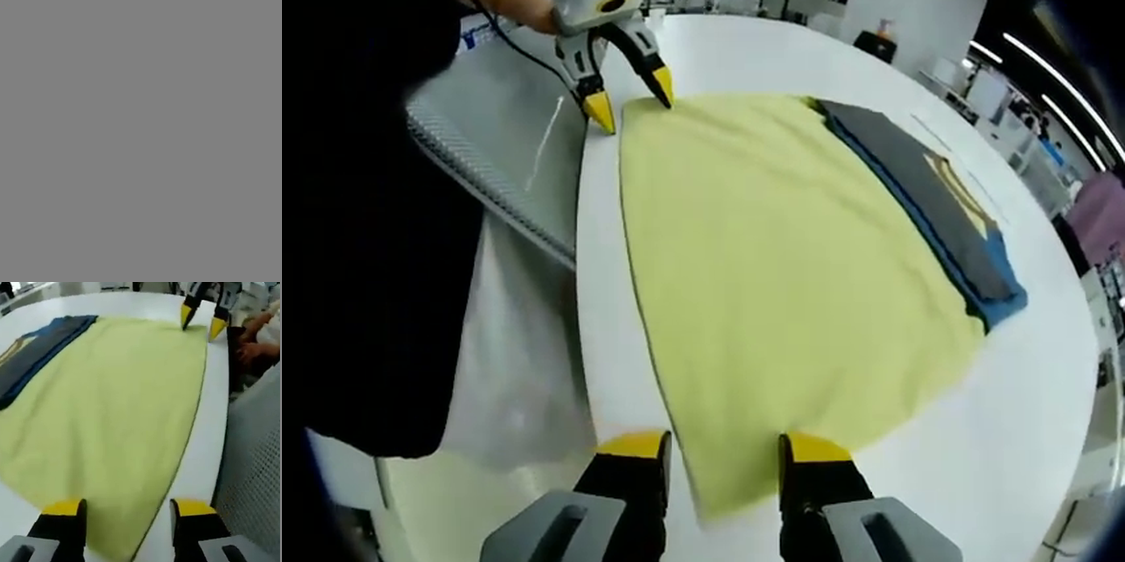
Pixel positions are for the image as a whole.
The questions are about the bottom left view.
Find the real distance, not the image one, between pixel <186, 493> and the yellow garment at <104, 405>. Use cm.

11.8 cm

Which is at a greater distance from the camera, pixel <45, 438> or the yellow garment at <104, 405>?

the yellow garment at <104, 405>

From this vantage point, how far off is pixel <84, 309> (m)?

0.418 m

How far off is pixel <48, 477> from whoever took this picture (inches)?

5.2 in

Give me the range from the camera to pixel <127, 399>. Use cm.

18.4 cm

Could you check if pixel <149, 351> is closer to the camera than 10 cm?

no

